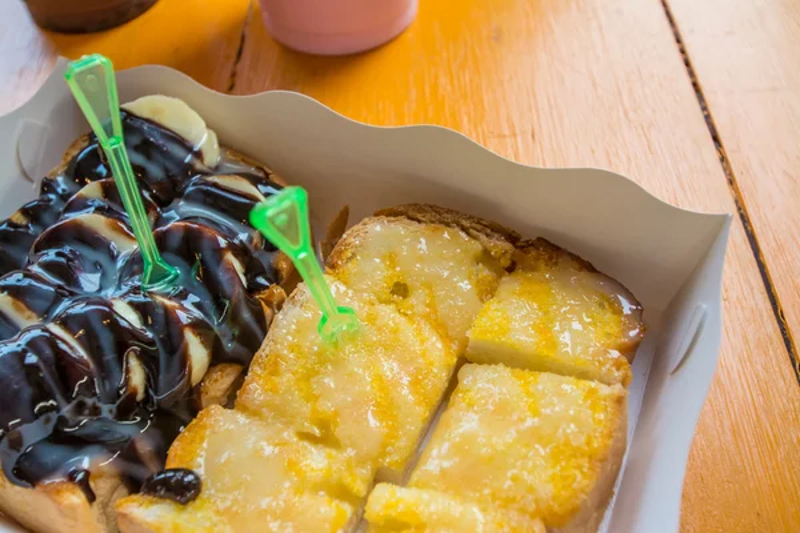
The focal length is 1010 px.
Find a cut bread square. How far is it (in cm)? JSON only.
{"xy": [351, 380], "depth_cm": 26.2}
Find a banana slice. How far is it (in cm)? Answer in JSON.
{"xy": [179, 123], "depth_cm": 31.1}
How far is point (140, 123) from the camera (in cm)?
30.8
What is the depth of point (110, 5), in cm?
38.0
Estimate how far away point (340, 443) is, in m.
0.26
